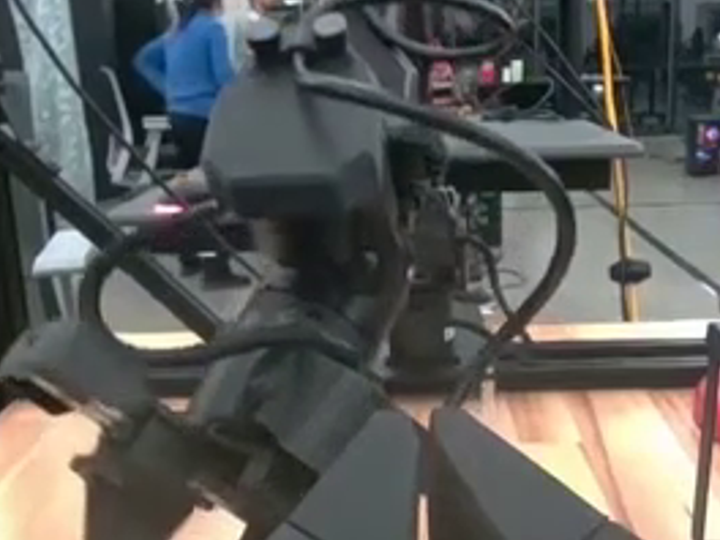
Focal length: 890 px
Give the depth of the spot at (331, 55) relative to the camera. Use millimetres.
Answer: 327 mm, roughly.
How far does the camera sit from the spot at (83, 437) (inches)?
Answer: Close to 26.7 in.
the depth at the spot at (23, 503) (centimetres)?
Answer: The spot at (23, 503) sits about 58.5 cm away.
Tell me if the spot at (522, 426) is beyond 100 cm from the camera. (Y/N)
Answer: N
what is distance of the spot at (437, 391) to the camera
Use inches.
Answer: 28.9 in.
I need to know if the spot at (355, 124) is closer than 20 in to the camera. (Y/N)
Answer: Y
